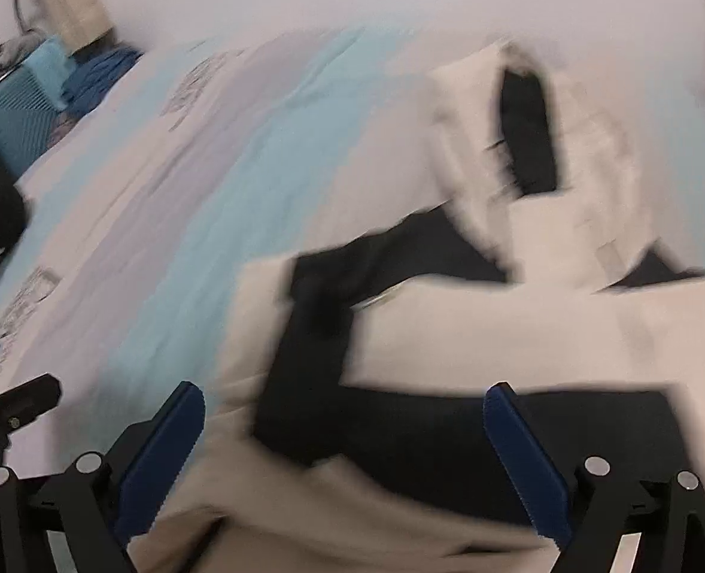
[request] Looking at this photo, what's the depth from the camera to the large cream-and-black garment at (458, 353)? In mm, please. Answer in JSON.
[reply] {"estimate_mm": 223}
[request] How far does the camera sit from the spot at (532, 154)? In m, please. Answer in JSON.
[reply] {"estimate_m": 0.330}
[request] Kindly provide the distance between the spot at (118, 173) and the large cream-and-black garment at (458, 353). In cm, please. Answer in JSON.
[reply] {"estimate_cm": 55.6}
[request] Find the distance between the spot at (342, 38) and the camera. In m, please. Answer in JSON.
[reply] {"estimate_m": 0.655}
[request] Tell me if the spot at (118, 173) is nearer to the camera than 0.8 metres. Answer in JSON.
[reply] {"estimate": true}
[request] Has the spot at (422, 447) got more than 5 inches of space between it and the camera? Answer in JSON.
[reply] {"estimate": true}
